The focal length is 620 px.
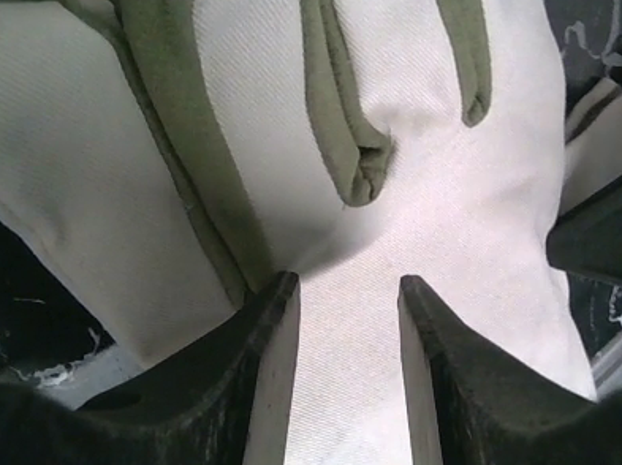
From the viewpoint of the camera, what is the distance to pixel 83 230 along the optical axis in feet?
0.37

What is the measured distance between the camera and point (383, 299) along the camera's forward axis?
16.7 centimetres

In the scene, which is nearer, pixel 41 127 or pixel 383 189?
pixel 41 127

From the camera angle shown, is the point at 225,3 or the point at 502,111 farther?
the point at 502,111

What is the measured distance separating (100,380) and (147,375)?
6.6 centimetres

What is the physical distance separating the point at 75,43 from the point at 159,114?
0.060ft

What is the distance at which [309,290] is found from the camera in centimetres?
15.4

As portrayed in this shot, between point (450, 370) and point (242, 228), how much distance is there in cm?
5.7

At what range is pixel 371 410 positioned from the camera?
0.18 m

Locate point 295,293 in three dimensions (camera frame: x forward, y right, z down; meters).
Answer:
(0.136, -0.003, 0.013)

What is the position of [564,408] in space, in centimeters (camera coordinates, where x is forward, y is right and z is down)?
(7.0, 2.9, 2.0)

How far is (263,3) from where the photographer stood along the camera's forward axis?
0.11m

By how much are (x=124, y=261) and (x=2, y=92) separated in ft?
0.12

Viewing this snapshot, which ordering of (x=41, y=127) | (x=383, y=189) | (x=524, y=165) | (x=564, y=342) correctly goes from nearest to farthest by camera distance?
(x=41, y=127), (x=383, y=189), (x=524, y=165), (x=564, y=342)

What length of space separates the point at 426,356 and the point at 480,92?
79 millimetres

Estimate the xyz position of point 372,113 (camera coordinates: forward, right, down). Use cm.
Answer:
(13.3, 1.3, -2.6)

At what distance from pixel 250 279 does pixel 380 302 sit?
0.147ft

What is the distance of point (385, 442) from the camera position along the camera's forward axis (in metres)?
0.19

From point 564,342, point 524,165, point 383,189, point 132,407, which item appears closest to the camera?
point 132,407

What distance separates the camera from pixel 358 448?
0.18m

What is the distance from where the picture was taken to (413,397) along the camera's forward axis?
0.11 meters

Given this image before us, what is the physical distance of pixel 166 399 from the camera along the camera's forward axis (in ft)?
0.25
